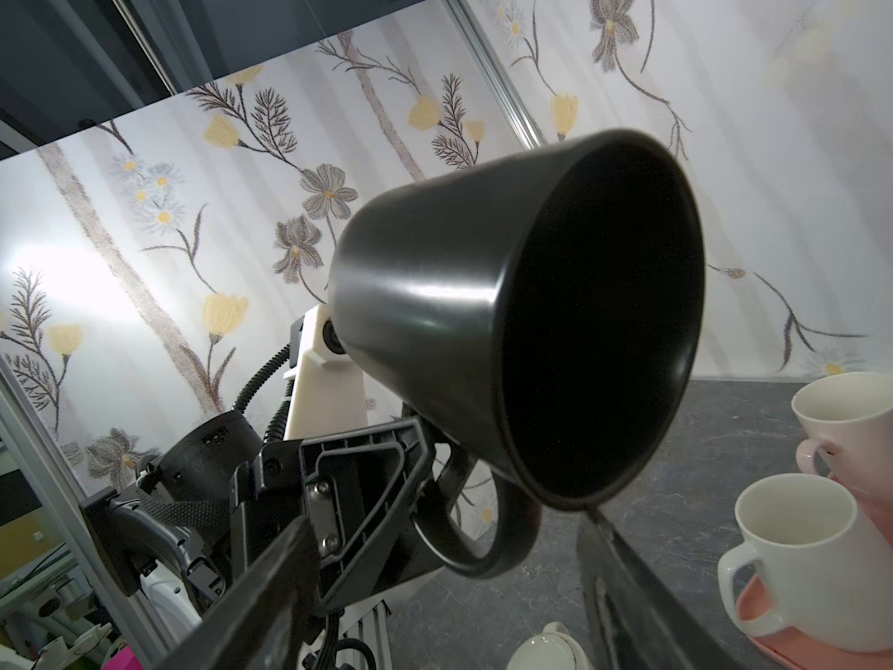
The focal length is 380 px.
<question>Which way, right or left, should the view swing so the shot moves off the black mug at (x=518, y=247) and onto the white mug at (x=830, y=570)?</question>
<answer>right</answer>
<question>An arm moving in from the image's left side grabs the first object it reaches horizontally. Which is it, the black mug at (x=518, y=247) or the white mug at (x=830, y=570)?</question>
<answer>the black mug</answer>
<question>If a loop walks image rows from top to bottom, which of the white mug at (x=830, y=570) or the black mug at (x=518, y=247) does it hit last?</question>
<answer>the white mug</answer>
